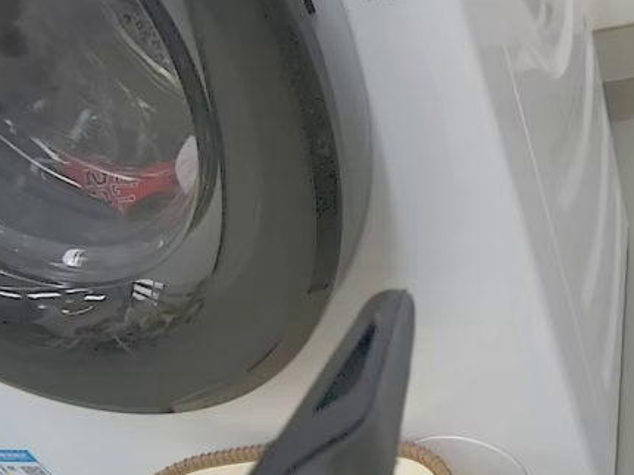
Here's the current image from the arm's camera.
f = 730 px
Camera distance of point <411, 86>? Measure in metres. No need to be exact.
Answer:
~0.36m.
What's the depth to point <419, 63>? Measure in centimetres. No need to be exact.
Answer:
~35cm.
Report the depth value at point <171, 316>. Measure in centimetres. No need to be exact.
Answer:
~47cm.
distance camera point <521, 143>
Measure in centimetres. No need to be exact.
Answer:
~40cm.
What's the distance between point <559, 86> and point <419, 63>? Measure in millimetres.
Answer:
~194mm.
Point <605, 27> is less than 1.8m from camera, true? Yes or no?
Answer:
Yes.
